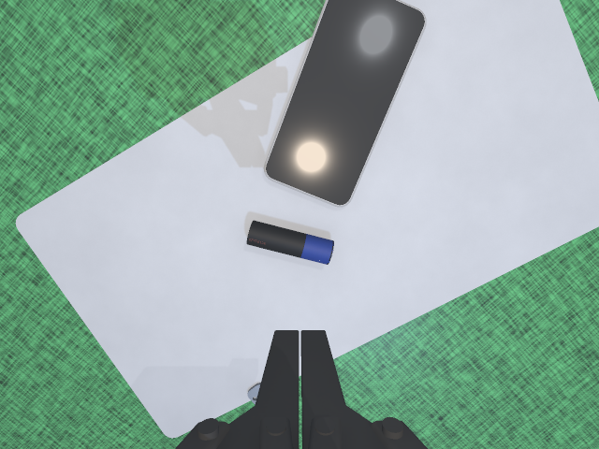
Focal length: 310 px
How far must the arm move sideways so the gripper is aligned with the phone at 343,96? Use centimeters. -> 3.5 cm right
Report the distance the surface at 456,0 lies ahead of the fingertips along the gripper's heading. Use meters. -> 0.146 m
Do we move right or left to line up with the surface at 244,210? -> left
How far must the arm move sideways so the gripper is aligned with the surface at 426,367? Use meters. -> 0.119 m right
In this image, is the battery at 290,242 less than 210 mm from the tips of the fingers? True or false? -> true
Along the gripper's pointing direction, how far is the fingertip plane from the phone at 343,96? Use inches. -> 5.5 in
